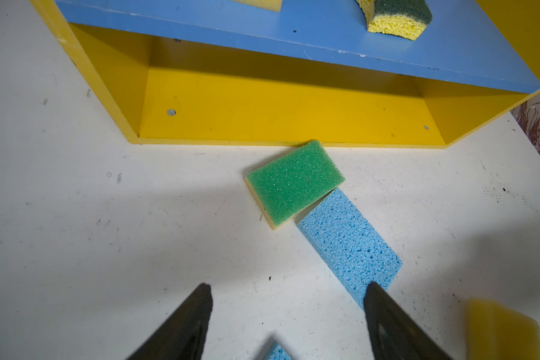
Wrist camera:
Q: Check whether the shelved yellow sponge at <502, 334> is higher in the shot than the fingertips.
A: no
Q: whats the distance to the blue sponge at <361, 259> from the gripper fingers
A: 177 mm
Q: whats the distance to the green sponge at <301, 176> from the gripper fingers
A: 171 mm
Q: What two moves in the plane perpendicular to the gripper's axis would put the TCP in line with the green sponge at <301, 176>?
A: 21 mm right, 29 mm down
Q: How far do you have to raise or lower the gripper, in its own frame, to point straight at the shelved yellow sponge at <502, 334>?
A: 165 mm down
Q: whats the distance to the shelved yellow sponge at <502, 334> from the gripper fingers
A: 304 mm
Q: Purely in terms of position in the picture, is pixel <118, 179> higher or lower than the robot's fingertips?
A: higher
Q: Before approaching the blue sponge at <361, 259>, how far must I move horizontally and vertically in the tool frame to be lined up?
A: 91 mm right, 104 mm down
